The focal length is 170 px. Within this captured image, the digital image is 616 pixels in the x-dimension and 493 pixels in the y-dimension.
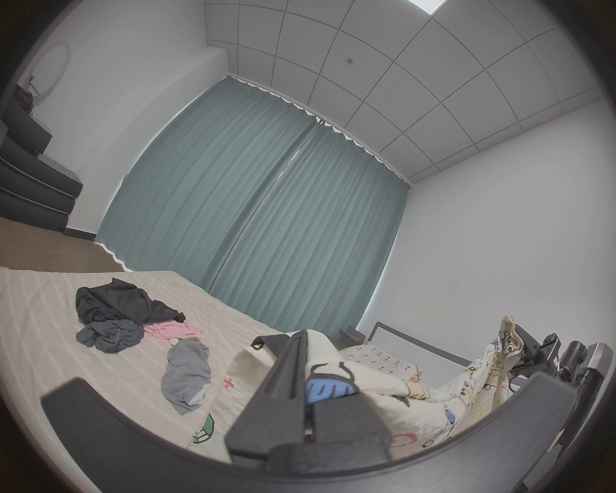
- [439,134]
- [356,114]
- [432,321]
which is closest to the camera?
[432,321]

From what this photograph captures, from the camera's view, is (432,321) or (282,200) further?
(282,200)

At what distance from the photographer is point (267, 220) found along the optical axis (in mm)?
1681

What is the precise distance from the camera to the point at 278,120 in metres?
1.79

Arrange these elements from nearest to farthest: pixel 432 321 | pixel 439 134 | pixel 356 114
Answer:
1. pixel 432 321
2. pixel 439 134
3. pixel 356 114

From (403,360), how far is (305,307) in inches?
41.94

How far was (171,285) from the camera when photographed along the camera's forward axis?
92.9 centimetres

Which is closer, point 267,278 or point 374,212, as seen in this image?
point 267,278

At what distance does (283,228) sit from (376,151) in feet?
5.67

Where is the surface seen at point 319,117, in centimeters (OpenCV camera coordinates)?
(17.9, -178.1, 193.9)

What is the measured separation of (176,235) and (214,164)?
865mm

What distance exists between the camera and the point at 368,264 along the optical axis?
195.5 cm

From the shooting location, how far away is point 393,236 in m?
2.07

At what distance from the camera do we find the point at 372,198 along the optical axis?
6.709ft

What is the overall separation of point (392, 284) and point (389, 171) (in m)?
1.64

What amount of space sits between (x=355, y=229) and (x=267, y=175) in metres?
1.19

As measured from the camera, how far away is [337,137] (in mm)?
2003

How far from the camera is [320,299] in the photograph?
1.77 m

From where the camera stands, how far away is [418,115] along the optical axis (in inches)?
50.05

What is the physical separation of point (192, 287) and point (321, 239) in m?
1.33

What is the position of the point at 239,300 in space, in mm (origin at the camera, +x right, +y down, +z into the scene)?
(-669, 543, 1548)

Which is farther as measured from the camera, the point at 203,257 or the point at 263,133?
the point at 263,133

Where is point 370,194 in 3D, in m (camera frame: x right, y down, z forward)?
(0.834, -0.680, 2.043)
